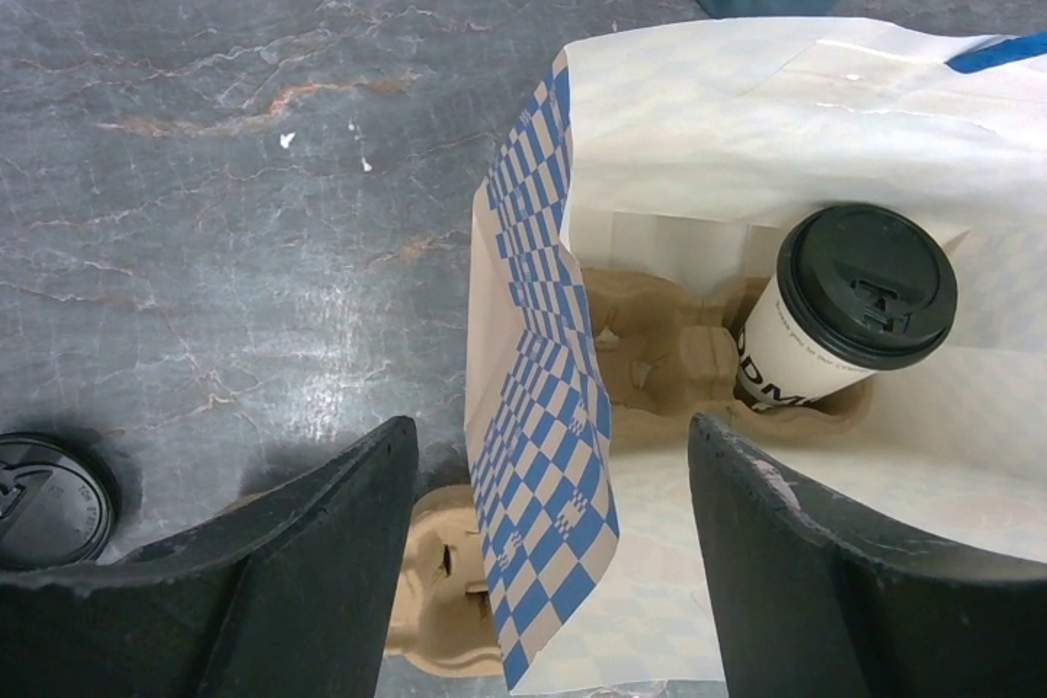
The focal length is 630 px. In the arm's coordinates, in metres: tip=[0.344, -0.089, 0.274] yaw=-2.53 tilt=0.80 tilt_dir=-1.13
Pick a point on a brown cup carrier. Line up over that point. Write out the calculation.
Brown cup carrier: pixel (665, 330)
Where the gripper would land: (482, 342)
Error right in the picture: about 0.114 m
Error up in the picture: about 0.007 m
Picture right, in the arm's axes = (cos(yaw), sin(yaw)) = (cos(-2.53), sin(-2.53)) = (-0.819, -0.574)
Picture up, in the arm's axes = (-sin(yaw), cos(yaw)) = (0.574, -0.819)
Move = error right * picture right + error up * picture up = 0.114 * (-0.819, -0.574) + 0.007 * (0.574, -0.819) = (-0.089, -0.071) m
Target = tip + move = (0.344, -0.089) + (-0.089, -0.071) = (0.255, -0.160) m
Length of the move = sqrt((-0.089)^2 + (-0.071)^2) = 0.114 m
Already lined up (within 0.02 m)? 0.114 >= 0.02, so no
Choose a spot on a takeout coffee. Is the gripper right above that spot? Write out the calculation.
Takeout coffee: pixel (854, 311)
Where the gripper would land: (482, 342)
Error right in the picture: about 0.170 m
Error up in the picture: about 0.023 m
Picture right, in the arm's axes = (cos(yaw), sin(yaw)) = (cos(-2.53), sin(-2.53)) = (-0.819, -0.574)
Picture up, in the arm's axes = (-sin(yaw), cos(yaw)) = (0.574, -0.819)
Move = error right * picture right + error up * picture up = 0.170 * (-0.819, -0.574) + 0.023 * (0.574, -0.819) = (-0.126, -0.116) m
Target = tip + move = (0.344, -0.089) + (-0.126, -0.116) = (0.218, -0.205) m
Length of the move = sqrt((-0.126)^2 + (-0.116)^2) = 0.171 m
Lined up (within 0.02 m)? 0.171 >= 0.02, so no
